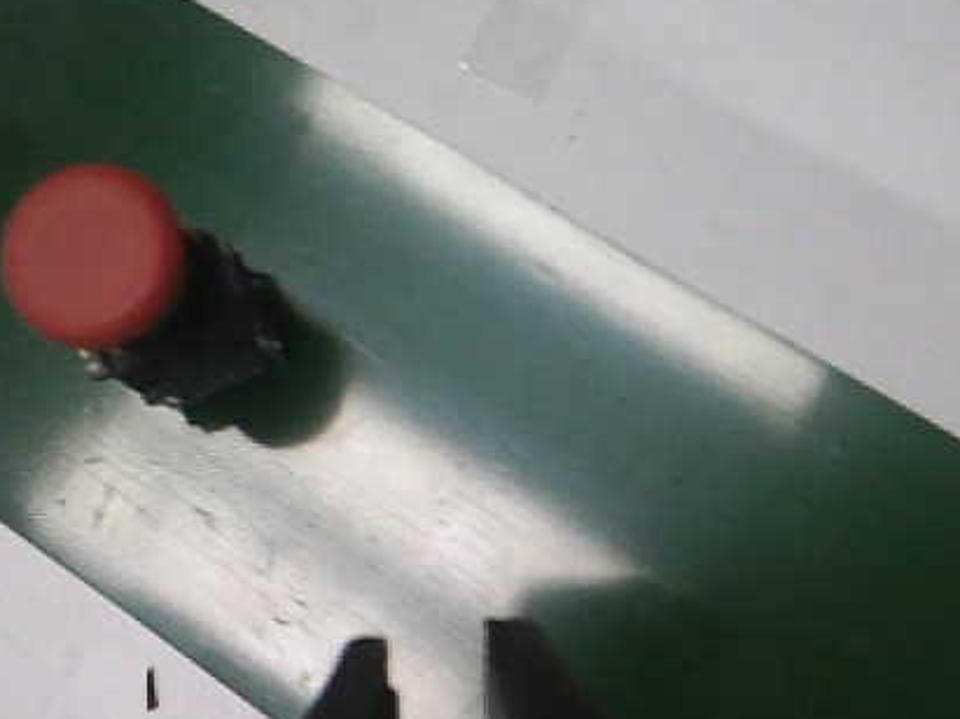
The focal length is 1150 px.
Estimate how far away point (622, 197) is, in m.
0.364
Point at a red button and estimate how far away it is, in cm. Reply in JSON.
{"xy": [94, 241], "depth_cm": 21.6}
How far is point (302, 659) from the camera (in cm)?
28.4
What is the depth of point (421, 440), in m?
0.289
